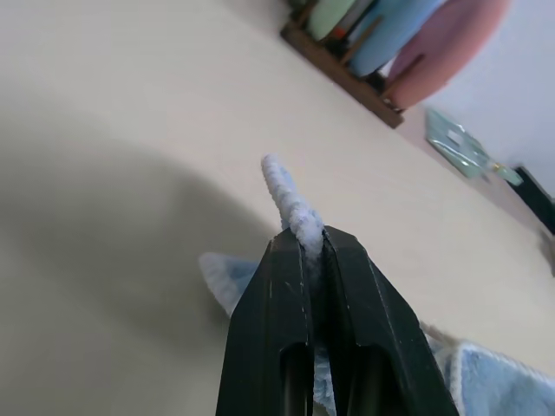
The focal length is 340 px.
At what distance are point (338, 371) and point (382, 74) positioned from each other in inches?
19.11

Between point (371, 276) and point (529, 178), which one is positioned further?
point (529, 178)

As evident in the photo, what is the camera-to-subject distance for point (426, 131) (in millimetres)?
586

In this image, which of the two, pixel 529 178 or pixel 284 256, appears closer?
pixel 284 256

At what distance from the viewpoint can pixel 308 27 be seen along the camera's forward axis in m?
0.432

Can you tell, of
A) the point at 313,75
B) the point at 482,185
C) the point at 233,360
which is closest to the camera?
the point at 233,360

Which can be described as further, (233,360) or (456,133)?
(456,133)

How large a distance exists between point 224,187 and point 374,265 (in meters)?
0.150

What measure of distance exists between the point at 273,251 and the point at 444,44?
0.424 meters

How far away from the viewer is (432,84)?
0.420m

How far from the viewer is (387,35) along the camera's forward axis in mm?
396

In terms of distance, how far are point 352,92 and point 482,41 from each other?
15.6 centimetres

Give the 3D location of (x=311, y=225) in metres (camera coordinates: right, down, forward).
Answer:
(0.008, 0.004, 0.084)

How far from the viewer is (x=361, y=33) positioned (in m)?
0.430

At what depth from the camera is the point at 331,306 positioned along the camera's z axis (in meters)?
0.070

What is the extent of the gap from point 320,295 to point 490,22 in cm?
42.3

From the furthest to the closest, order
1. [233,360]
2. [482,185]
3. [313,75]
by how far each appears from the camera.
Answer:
[482,185]
[313,75]
[233,360]

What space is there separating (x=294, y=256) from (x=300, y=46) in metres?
0.429

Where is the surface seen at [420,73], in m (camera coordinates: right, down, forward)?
(0.177, -0.170, 0.424)

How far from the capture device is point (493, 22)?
364 mm

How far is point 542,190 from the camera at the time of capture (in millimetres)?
746

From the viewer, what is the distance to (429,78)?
41.7 cm

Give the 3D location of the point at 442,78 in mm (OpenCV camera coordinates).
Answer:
(197, -157, 407)
